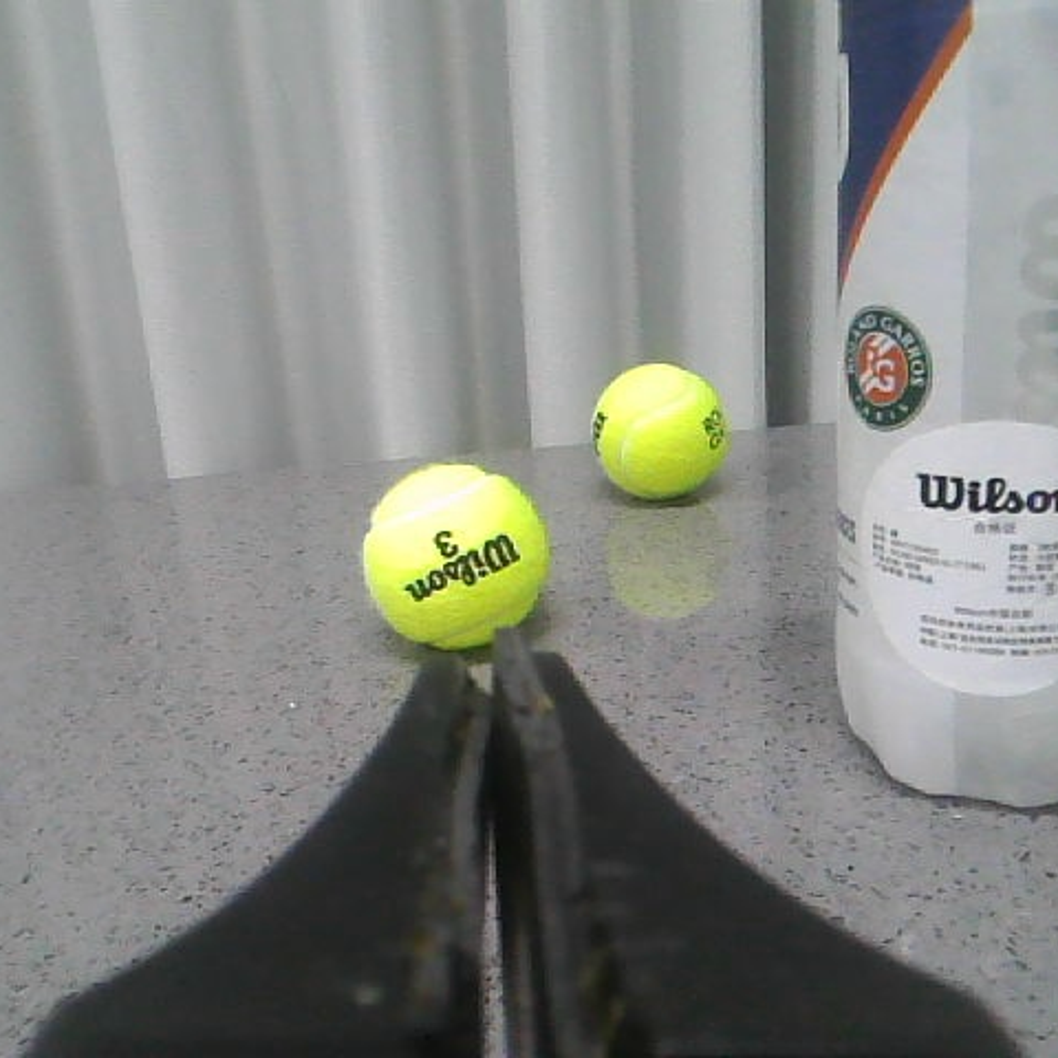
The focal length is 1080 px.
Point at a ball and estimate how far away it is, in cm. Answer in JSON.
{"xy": [457, 538], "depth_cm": 37.0}
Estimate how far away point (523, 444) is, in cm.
68.5
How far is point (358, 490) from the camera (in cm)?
61.9
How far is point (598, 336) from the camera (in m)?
0.666
